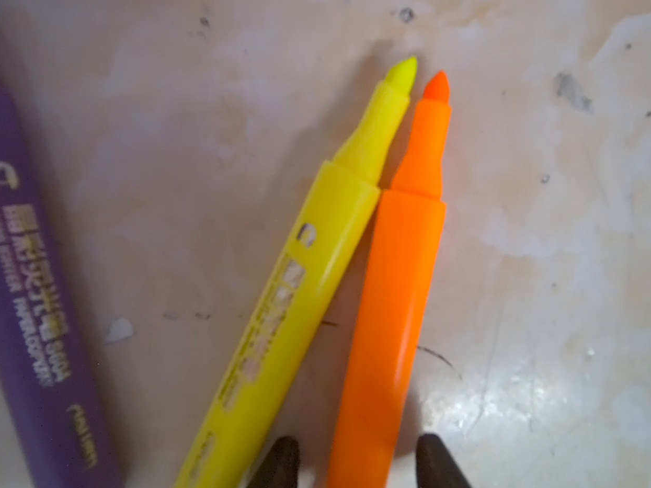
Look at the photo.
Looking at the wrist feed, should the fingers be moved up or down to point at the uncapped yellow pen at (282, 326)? Head up to aim at the uncapped yellow pen at (282, 326).
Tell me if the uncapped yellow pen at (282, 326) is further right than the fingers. no
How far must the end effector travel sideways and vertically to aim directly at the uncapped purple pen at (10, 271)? Roughly 0.071 m to the left and 0.053 m up.
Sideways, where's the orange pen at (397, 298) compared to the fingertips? It's 0.009 m to the right.
